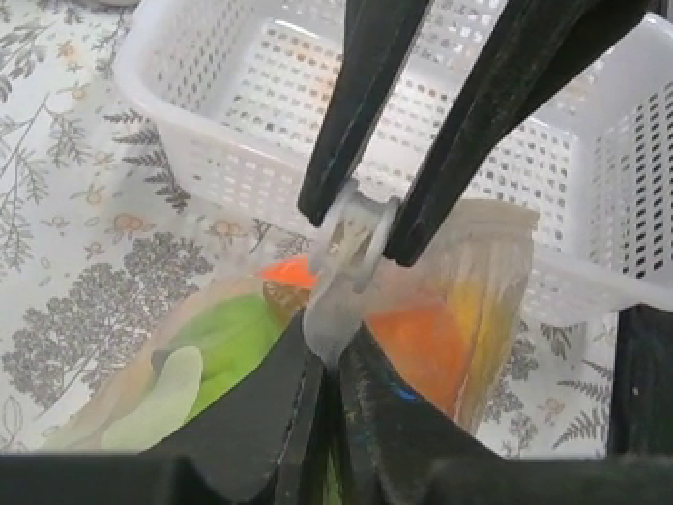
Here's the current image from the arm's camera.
Question: If you measured from the camera, would the surface at (149, 28) or the surface at (600, 335) be closer?
a) the surface at (149, 28)
b) the surface at (600, 335)
Answer: a

Question: Need depth of the surface at (625, 60) from the camera.
a) 293mm
b) 2106mm
c) 1091mm
d) 565mm
Answer: d

Question: what is the distance from camera to the surface at (451, 53) minus the distance to the surface at (159, 291)
a) 222mm
b) 69mm
c) 102mm
d) 150mm
Answer: d

Question: Is the surface at (623, 324) in excess of 300mm from the lens?
a) Yes
b) No
Answer: a

Question: Estimate how far from the lens the surface at (8, 134) is.
a) 1567mm
b) 474mm
c) 261mm
d) 862mm
Answer: b

Question: How far off is the surface at (623, 324) from the surface at (451, 53)?
a) 242mm
b) 135mm
Answer: a

